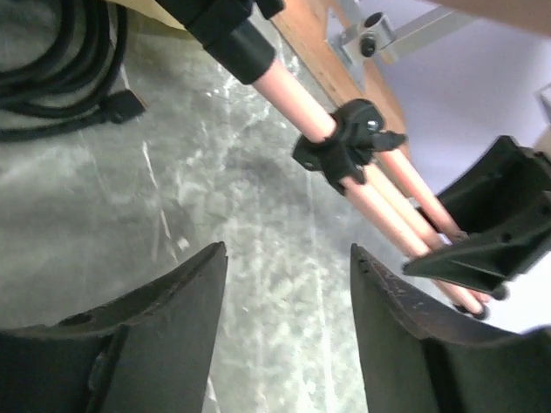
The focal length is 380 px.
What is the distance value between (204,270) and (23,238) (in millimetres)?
92

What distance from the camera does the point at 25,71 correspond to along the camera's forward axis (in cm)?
16.8

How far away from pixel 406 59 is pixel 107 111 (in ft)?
2.31

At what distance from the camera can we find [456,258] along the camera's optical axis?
0.27m

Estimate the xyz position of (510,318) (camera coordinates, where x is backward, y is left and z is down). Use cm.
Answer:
(-68.4, -45.0, 21.5)

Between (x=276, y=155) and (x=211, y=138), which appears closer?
(x=211, y=138)

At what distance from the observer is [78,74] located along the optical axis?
0.20m

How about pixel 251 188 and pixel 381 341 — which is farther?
pixel 251 188

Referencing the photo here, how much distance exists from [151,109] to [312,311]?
18.9 centimetres

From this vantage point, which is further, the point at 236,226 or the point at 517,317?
the point at 517,317

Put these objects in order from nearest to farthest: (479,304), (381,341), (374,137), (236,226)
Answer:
1. (381,341)
2. (374,137)
3. (236,226)
4. (479,304)

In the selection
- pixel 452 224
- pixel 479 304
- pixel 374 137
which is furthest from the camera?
pixel 479 304

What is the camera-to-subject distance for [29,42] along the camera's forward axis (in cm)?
18.7

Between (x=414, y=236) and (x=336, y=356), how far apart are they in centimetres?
11.8

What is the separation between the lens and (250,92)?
0.33 metres

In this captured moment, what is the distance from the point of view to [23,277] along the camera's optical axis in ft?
0.51

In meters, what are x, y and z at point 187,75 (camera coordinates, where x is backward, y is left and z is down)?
(-0.272, 0.062, -0.093)

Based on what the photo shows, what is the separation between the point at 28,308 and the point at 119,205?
0.06 meters

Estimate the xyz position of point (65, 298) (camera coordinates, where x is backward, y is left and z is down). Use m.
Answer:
(-0.165, 0.088, 0.039)

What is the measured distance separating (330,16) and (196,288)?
52.1 centimetres

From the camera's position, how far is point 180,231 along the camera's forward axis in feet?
0.73

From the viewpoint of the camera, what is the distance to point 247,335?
0.777 ft

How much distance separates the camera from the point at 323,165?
0.24m
